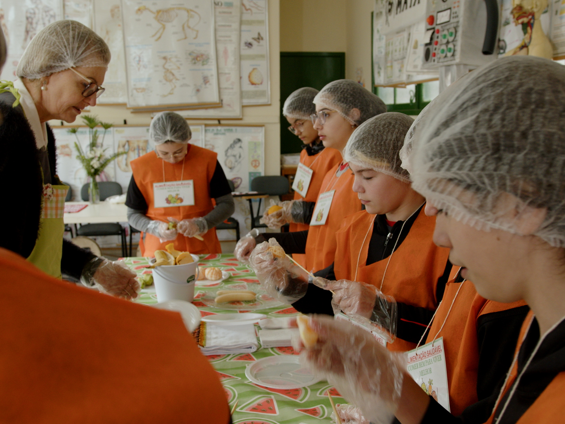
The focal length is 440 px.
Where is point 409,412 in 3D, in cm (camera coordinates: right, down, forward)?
(30, 47, 104)

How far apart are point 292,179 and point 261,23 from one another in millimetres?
2301

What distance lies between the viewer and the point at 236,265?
10.00 ft

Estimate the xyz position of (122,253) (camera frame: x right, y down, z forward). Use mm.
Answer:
(-2180, 564, 6073)

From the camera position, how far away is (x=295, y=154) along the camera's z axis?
24.5 ft

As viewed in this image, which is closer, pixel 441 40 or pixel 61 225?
pixel 61 225

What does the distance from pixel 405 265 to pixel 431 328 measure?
0.31 m

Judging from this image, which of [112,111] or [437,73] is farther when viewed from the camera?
[112,111]

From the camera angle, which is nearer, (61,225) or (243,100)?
(61,225)

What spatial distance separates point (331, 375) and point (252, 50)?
578cm

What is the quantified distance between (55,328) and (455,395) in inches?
42.4

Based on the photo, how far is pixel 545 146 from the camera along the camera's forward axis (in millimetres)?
704

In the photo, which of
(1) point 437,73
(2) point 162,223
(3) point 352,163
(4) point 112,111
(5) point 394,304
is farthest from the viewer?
(4) point 112,111

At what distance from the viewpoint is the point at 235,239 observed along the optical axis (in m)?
6.48

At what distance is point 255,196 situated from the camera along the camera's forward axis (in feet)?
19.2

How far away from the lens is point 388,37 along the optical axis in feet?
19.4

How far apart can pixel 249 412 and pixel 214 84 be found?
5468 millimetres

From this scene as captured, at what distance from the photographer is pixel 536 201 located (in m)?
0.74

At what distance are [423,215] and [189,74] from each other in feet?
16.9

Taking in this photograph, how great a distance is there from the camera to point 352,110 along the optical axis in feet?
8.81

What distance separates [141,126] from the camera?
6.21 meters

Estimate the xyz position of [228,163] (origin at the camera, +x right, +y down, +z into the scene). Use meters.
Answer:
(-0.78, -0.70, 6.42)

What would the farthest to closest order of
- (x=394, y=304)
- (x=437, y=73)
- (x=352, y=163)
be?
1. (x=437, y=73)
2. (x=352, y=163)
3. (x=394, y=304)
